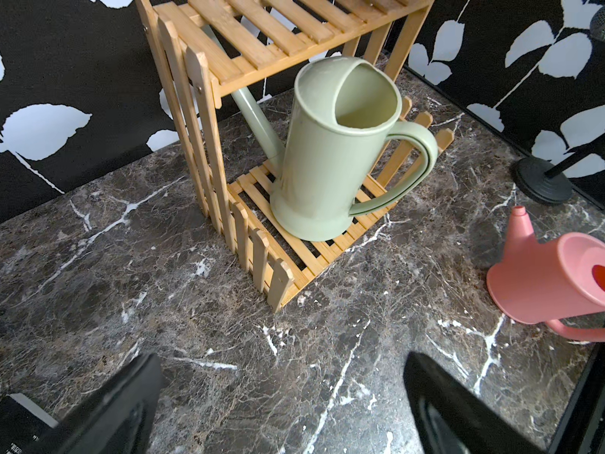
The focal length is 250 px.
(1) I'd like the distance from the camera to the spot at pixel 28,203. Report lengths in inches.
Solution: 14.7
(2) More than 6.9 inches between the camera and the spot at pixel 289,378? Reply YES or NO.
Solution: YES
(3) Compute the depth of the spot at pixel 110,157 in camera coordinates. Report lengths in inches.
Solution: 16.6
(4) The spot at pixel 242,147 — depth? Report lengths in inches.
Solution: 19.8
